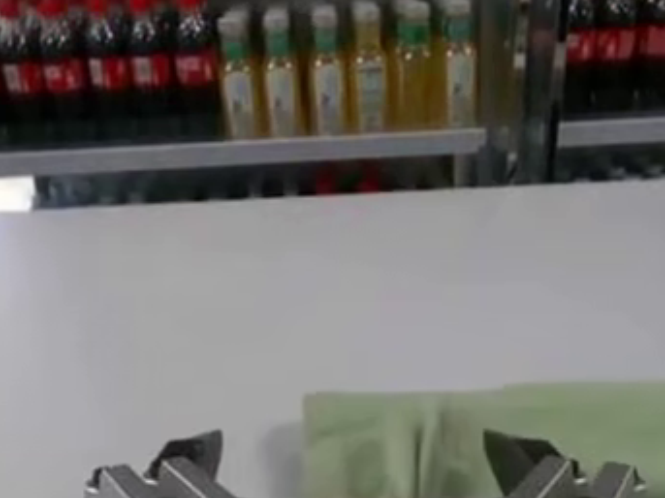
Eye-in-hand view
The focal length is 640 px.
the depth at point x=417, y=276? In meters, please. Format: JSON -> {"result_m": 0.419}
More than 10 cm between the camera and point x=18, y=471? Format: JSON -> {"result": true}
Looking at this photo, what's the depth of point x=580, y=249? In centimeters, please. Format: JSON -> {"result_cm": 45.0}
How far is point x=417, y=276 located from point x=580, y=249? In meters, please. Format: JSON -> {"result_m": 0.122}
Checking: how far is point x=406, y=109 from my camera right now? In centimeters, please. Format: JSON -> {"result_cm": 108.8}
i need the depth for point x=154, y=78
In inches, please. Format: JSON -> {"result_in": 41.1}
